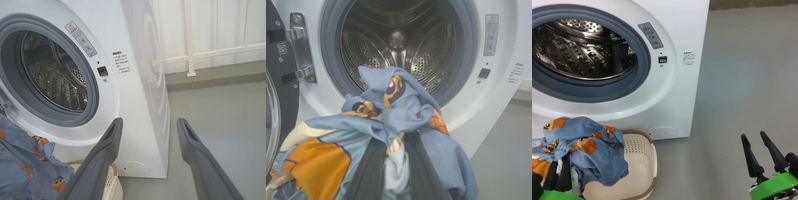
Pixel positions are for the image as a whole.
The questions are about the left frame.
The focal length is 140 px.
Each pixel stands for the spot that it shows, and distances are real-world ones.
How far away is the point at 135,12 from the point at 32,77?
44.5 centimetres

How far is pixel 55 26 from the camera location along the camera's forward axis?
1.027 feet

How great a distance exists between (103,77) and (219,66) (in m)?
1.08

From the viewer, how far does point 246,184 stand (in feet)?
1.35

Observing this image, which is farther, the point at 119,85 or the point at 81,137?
the point at 81,137

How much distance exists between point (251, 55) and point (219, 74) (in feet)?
0.99

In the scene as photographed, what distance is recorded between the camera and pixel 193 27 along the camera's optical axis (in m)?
0.92

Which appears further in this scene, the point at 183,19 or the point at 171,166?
the point at 183,19

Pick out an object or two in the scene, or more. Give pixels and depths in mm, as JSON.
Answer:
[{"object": "pale railing", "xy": [231, 50], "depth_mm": 910}]

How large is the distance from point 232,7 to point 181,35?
345mm

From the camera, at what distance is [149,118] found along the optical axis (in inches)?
14.19

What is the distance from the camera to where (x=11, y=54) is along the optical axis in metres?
0.42

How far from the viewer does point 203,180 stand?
0.06 metres

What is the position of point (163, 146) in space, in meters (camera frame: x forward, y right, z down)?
(0.479, 0.107, 0.164)

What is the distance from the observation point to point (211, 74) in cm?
99.3

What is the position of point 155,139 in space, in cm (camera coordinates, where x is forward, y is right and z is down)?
(39.8, 6.7, 11.6)

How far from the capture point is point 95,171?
65 mm
